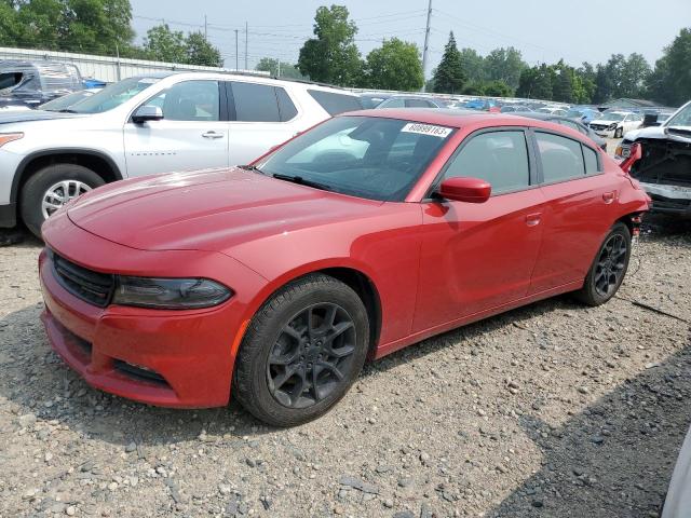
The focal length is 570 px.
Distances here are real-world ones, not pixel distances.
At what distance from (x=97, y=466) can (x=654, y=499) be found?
2.52 metres

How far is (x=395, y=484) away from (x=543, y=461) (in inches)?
31.3

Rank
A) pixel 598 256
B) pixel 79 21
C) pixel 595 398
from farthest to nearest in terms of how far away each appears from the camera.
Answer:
pixel 79 21, pixel 598 256, pixel 595 398

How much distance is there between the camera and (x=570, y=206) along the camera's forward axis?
4.14 m

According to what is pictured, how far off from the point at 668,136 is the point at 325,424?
668 centimetres

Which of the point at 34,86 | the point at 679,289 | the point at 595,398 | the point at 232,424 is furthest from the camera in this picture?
the point at 34,86

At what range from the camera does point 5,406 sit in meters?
2.85

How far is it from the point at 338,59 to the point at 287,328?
73.0 meters

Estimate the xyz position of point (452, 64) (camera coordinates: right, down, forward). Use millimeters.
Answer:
(14544, -26384, 77688)

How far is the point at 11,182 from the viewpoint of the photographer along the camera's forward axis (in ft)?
16.7

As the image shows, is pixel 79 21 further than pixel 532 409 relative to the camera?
Yes

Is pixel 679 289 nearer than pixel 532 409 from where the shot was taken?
No

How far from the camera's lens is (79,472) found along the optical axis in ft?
8.09

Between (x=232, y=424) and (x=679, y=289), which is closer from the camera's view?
(x=232, y=424)

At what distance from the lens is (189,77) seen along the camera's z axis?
618 cm

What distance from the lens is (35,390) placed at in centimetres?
298

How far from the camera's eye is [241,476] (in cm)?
254

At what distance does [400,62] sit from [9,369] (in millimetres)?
74932

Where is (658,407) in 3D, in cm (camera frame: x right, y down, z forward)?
(188, 89, 345)

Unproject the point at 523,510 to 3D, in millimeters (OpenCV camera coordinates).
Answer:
(775, 1100, 2504)

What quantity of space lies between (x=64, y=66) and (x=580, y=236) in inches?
471

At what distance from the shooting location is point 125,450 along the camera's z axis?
2.62 meters

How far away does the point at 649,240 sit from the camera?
753 centimetres
